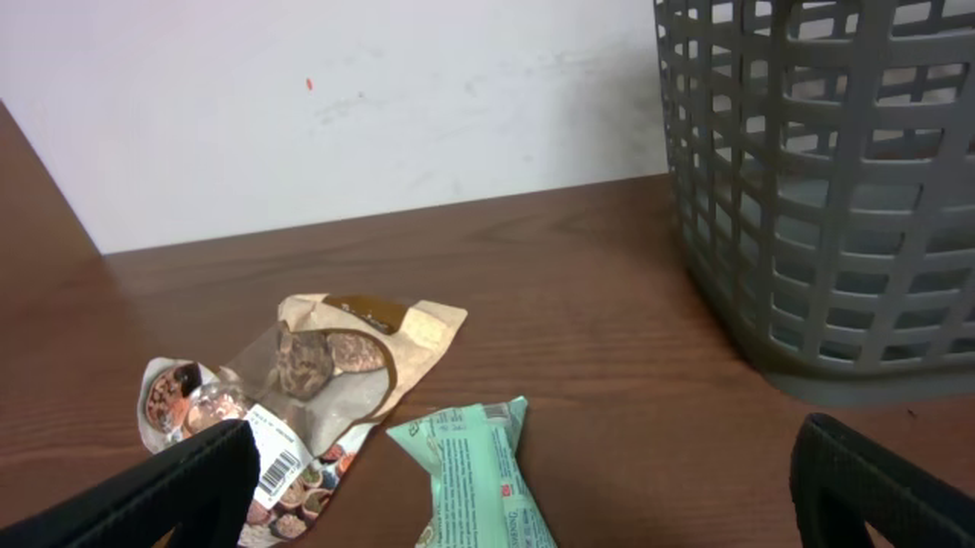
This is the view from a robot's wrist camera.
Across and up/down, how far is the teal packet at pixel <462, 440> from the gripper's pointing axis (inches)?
left by 0.5 in, then down by 4.5 in
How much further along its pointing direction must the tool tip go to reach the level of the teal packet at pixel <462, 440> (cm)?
11.7 cm
